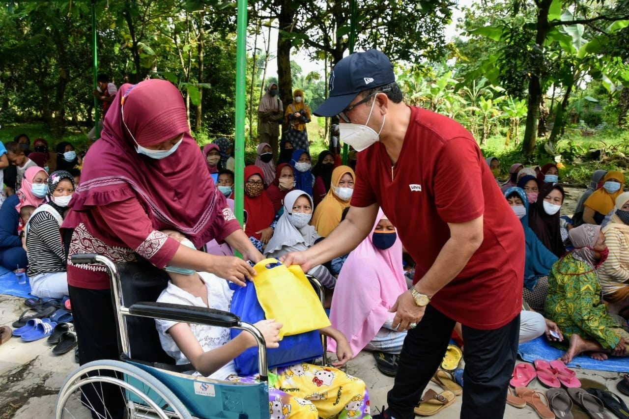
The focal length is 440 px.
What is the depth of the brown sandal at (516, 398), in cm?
263.9
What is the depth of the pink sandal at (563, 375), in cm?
293.2
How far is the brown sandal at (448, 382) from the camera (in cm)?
282.2
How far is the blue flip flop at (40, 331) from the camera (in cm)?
329.7
